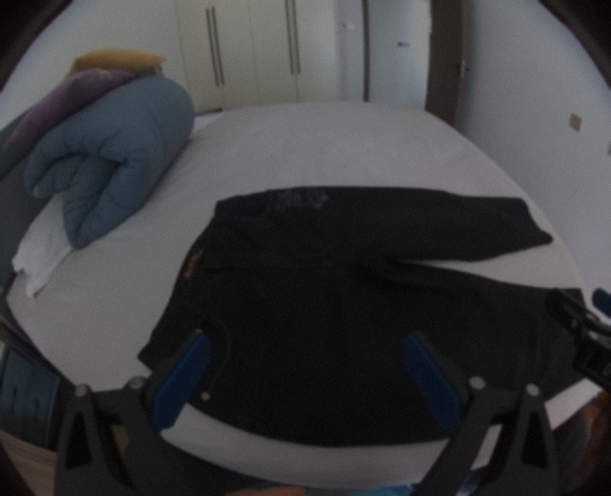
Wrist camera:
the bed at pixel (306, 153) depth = 22.4 inches
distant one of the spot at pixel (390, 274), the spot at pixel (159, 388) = The spot at pixel (390, 274)
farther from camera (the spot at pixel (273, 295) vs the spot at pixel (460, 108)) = The spot at pixel (460, 108)
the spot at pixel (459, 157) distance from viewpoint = 21.9 inches
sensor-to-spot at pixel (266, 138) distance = 27.0 inches
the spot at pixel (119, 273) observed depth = 13.2 inches
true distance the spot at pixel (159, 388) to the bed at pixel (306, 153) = 23.9 inches
